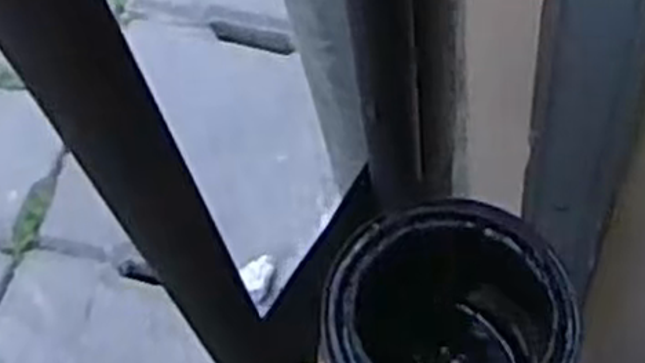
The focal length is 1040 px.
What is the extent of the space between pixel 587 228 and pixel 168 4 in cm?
127.9

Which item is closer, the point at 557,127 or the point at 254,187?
the point at 557,127

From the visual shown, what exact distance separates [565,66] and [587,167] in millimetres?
154

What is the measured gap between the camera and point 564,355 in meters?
0.44

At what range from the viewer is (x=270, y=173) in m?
1.89

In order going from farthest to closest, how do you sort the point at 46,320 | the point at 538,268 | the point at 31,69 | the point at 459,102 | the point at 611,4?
the point at 46,320, the point at 459,102, the point at 611,4, the point at 538,268, the point at 31,69

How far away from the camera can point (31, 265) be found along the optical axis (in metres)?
1.79

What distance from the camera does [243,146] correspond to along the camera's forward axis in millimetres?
1884

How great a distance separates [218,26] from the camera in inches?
78.74

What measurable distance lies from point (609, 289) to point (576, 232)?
0.49m

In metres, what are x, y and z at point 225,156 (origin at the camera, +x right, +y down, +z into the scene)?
(-0.172, -0.044, 1.891)

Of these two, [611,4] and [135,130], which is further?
[611,4]

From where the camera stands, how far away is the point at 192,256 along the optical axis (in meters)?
0.56

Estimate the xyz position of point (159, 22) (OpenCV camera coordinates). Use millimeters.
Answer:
(-301, -293, 1988)

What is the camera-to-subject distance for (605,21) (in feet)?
2.12

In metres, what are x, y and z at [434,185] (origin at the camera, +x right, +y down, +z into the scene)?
(0.101, 0.004, 0.929)

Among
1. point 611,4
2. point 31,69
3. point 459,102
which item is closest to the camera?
point 31,69

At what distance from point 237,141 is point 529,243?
1463mm

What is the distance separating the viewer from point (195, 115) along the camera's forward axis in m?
1.89

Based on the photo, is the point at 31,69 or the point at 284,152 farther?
the point at 284,152

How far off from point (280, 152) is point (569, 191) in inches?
41.84

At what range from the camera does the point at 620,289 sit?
1.34 metres

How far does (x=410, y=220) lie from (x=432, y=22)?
26.8 cm
